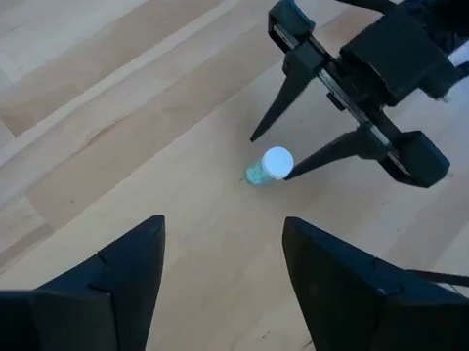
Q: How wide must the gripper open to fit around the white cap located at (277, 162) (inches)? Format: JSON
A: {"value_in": 1.0}
